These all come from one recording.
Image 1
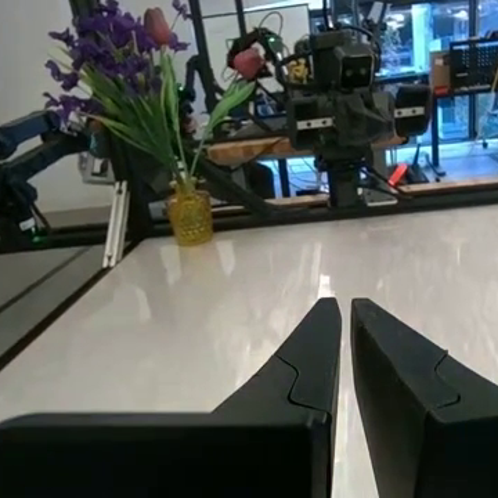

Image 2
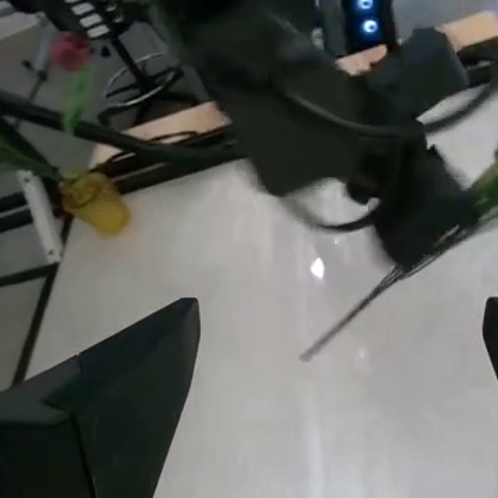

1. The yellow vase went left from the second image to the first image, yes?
No.
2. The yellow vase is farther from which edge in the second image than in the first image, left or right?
Right.
